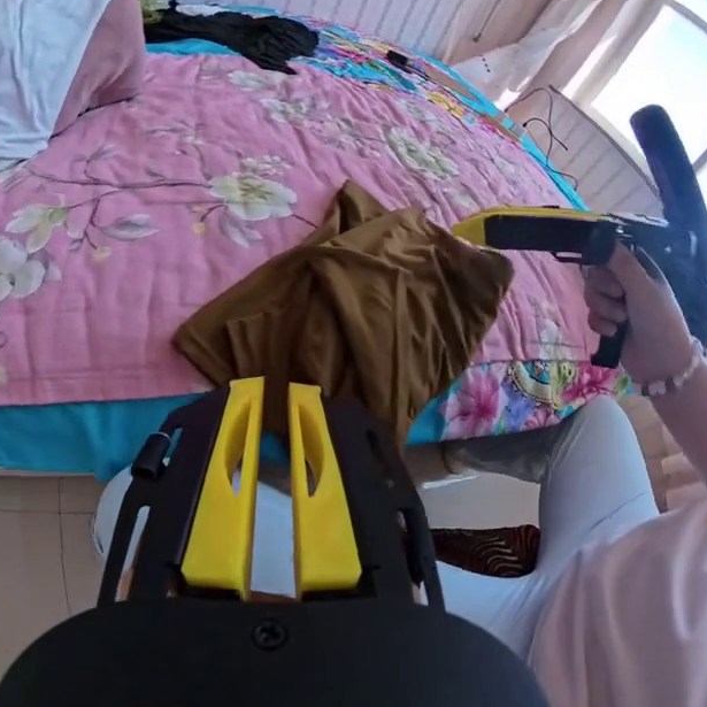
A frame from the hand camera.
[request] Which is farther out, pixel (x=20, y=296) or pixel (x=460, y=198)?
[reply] pixel (x=460, y=198)
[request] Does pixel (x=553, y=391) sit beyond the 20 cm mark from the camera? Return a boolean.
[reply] True
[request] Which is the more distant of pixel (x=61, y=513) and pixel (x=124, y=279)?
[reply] pixel (x=61, y=513)
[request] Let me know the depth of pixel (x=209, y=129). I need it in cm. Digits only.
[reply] 38.9
